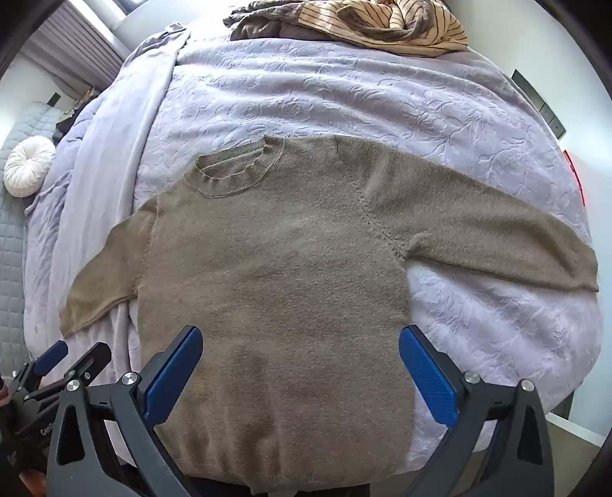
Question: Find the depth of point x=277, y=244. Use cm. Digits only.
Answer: 31.1

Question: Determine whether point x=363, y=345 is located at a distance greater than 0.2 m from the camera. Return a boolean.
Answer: true

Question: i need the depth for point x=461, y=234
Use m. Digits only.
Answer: 0.263

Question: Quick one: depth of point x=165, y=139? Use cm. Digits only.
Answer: 43.3

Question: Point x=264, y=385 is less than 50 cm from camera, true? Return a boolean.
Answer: true

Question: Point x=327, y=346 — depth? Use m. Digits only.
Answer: 0.264

